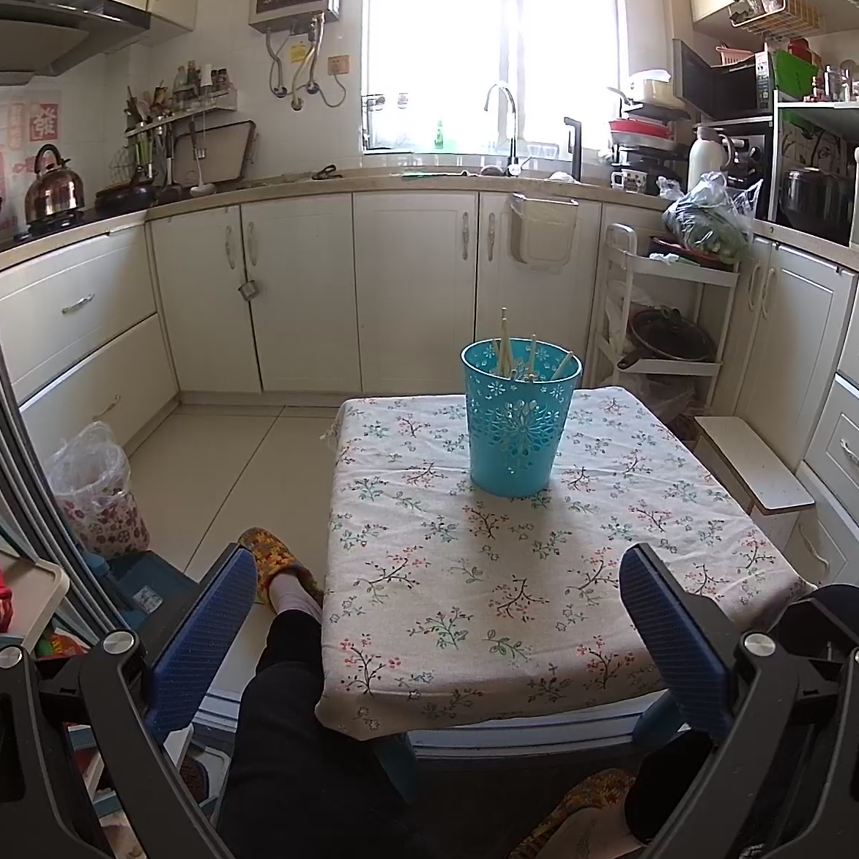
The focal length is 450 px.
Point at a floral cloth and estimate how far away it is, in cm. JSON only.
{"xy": [439, 605], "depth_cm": 38.7}
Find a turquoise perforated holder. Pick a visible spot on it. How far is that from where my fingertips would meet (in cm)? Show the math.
Where the fingertips would meet: pixel (434, 538), depth: about 13.1 cm
Turquoise perforated holder: pixel (518, 422), depth: about 47.0 cm
Ahead = object depth - fingertip depth = 47.0 - 13.1 = 33.9 cm
Right of the fingertips: about 8.8 cm
Down from the fingertips: about -3.3 cm
Straight-line distance = sqrt(ahead^2 + right^2 + down^2) = sqrt(33.9^2 + 8.8^2 + (-3.3)^2) = 35.2 cm
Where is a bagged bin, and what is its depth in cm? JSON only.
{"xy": [98, 488], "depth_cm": 77.4}
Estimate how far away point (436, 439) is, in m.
0.638
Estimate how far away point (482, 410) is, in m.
0.487
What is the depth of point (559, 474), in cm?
56.7
